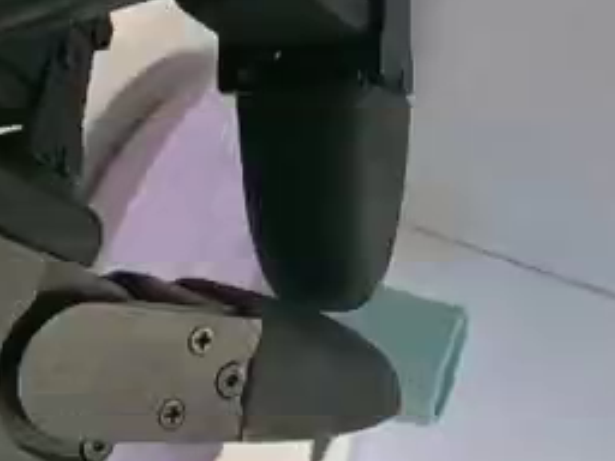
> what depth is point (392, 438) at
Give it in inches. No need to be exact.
I'd say 33 inches.
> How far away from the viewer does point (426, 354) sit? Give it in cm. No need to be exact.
Depth: 59 centimetres.
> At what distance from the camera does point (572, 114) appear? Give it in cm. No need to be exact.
The depth is 60 centimetres.
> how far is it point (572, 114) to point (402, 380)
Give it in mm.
My estimate is 200 millimetres.
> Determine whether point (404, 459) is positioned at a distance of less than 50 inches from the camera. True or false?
True
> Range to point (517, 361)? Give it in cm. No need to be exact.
I'd say 73 centimetres.
